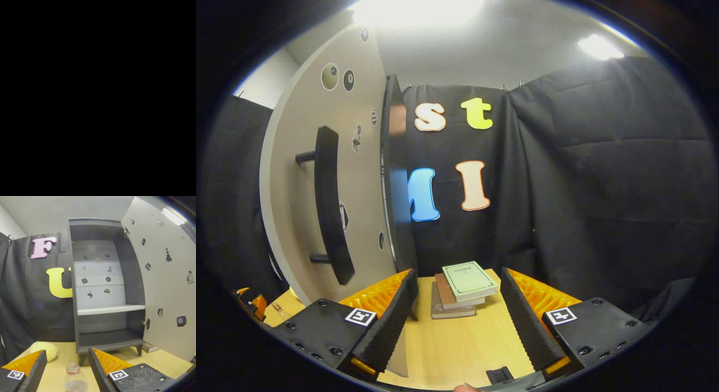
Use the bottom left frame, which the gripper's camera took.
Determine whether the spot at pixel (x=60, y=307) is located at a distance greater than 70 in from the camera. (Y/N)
N
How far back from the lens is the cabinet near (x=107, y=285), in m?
0.757 m.
